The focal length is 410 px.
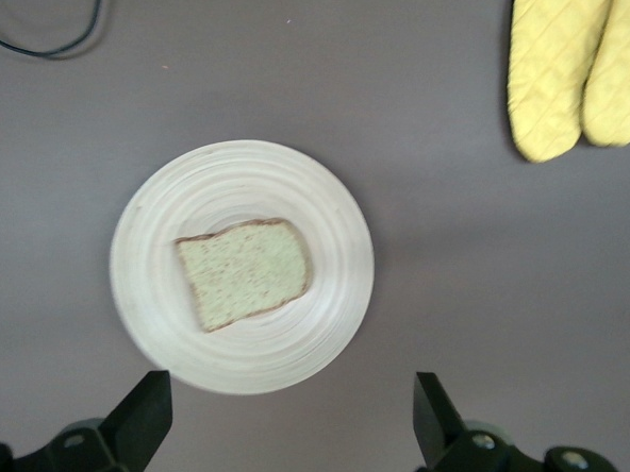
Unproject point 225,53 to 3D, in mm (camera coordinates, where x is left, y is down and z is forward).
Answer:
(106, -215, 488)

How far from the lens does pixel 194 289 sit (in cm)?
48.3

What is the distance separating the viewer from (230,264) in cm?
48.5

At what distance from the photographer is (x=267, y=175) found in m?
0.48

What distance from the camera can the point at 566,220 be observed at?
0.55 meters

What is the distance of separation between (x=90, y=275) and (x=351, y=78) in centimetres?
40.0

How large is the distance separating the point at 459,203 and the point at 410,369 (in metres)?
0.23

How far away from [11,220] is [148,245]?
0.17 meters

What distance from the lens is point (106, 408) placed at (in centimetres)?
52.1

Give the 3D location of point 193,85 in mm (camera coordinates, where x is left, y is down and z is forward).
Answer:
(144, -178, 488)

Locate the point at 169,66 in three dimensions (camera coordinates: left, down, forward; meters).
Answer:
(0.170, -0.198, 0.483)

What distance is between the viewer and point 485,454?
0.10 m

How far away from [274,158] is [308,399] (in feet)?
1.04

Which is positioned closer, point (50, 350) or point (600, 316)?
point (50, 350)

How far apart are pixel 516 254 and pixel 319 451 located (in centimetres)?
37.8

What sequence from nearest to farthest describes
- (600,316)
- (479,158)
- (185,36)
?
(185,36) → (479,158) → (600,316)

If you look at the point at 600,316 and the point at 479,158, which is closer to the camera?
the point at 479,158

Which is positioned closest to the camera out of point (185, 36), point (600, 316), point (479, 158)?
point (185, 36)

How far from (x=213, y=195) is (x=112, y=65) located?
0.19 meters

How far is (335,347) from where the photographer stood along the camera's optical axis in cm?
50.3

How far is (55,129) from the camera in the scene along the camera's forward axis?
0.48m

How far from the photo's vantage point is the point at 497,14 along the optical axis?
0.51 metres

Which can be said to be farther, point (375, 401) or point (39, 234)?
point (375, 401)
